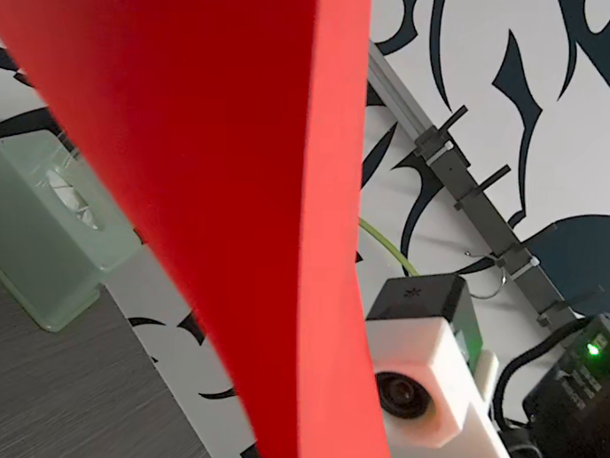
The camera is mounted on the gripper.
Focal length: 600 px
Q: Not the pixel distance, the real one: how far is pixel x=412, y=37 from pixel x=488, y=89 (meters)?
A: 0.113 m
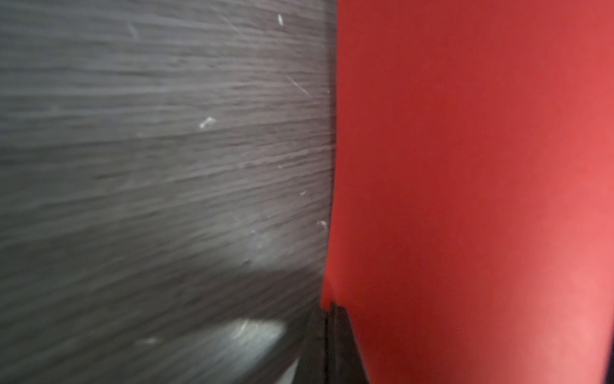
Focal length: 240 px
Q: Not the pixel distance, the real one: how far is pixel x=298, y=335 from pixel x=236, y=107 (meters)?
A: 0.078 m
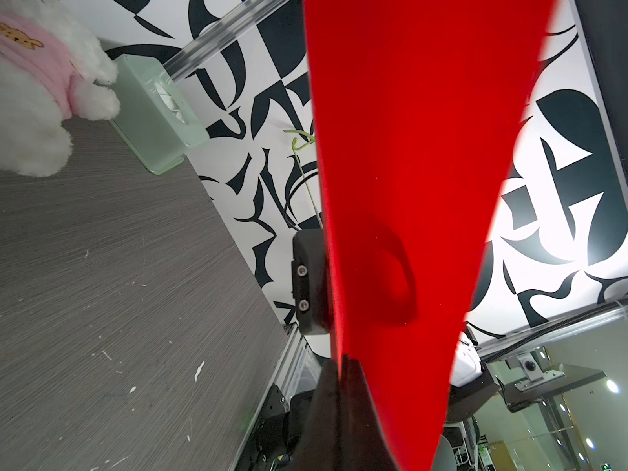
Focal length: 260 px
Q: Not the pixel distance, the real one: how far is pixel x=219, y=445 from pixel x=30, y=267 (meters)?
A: 0.371 m
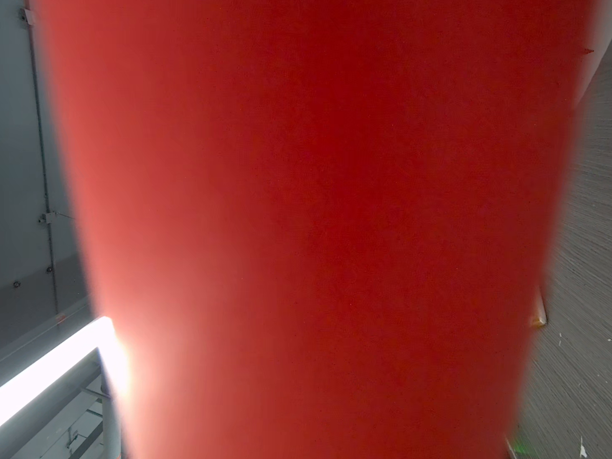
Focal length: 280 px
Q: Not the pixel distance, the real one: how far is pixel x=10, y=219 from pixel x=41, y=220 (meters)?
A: 0.217 m
